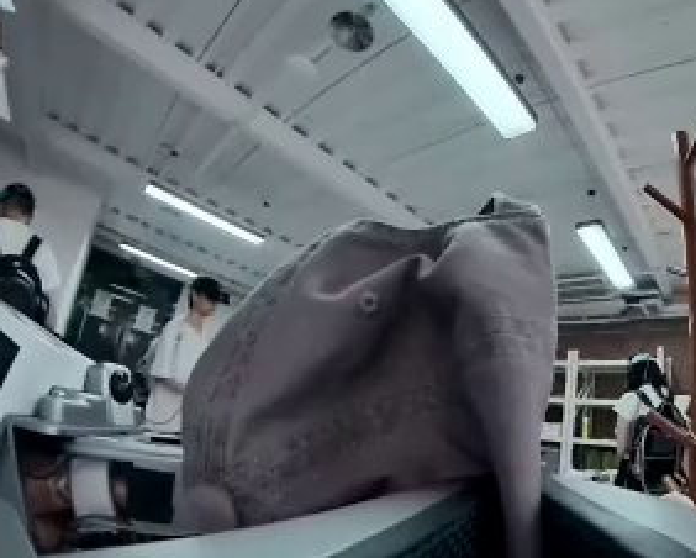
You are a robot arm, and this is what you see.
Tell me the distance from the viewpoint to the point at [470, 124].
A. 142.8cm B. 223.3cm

B. 223.3cm

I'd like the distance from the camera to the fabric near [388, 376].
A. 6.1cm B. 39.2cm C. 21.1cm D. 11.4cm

D. 11.4cm

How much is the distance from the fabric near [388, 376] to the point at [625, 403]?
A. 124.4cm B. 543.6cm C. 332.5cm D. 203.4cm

D. 203.4cm

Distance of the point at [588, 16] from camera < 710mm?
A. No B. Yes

A. No

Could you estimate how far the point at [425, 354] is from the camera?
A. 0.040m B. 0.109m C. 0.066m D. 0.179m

B. 0.109m

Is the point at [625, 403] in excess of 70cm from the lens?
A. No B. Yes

B. Yes

